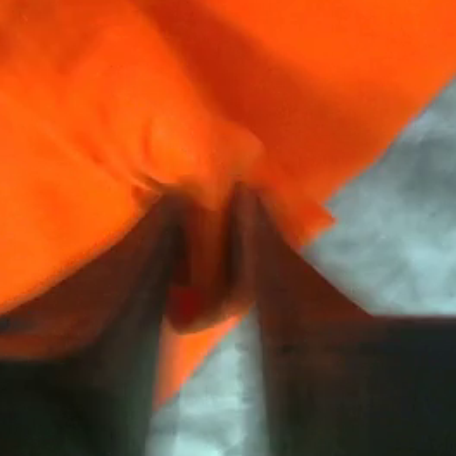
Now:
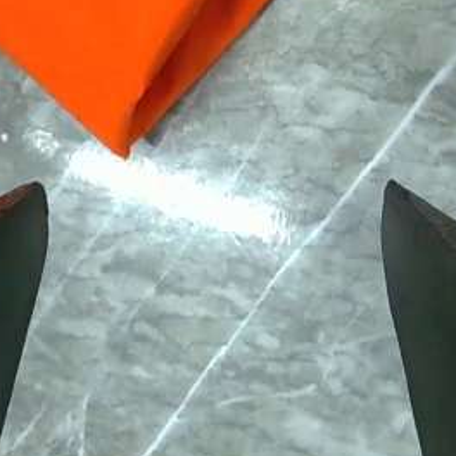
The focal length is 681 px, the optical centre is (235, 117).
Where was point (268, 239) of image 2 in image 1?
hidden
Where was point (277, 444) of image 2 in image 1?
out of view
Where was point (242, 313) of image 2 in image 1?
out of view
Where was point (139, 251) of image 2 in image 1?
[204, 414]
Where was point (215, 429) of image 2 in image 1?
out of view
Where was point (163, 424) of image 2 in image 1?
out of view
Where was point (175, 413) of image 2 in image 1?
out of view
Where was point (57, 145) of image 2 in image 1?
hidden
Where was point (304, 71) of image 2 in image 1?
out of view
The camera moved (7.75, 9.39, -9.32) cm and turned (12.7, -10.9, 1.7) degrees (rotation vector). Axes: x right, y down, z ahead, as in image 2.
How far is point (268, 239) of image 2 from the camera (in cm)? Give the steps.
Match in image 1: hidden, so can't triangulate
Depth ≈ 28.0 cm
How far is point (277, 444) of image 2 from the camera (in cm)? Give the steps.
Match in image 1: out of view, so can't triangulate
Depth ≈ 28.7 cm
